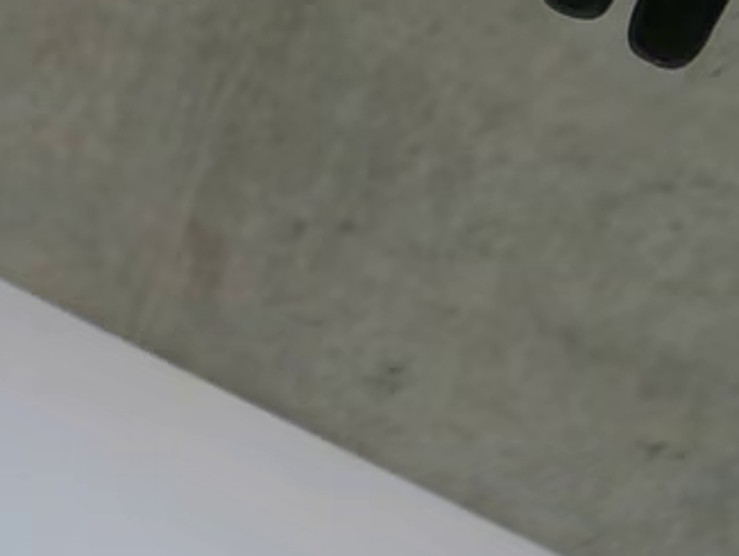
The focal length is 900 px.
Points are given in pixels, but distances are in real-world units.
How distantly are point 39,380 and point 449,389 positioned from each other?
31.0cm

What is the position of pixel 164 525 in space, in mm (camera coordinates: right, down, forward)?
(-124, 149, 536)

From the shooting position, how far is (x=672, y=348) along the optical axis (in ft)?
2.163

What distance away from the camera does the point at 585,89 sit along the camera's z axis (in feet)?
2.117

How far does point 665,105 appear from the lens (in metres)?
0.635

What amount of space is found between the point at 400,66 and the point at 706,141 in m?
0.224

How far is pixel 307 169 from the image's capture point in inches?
27.69

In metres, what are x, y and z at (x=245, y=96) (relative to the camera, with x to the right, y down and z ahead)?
(-0.099, -0.145, 0.706)

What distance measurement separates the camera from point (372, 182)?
69.2cm

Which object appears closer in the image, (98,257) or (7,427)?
(7,427)

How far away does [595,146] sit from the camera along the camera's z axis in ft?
2.133

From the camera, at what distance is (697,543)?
676 millimetres

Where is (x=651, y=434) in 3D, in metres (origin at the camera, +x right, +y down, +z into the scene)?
(0.206, 0.114, 0.671)

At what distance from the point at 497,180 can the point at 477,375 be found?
0.150 metres

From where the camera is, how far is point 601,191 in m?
0.654

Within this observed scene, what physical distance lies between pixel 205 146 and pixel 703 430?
1.434ft

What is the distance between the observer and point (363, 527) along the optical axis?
2.040 ft

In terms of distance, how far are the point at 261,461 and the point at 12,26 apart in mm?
430

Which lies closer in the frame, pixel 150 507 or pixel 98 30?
pixel 150 507

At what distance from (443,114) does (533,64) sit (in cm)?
7.4
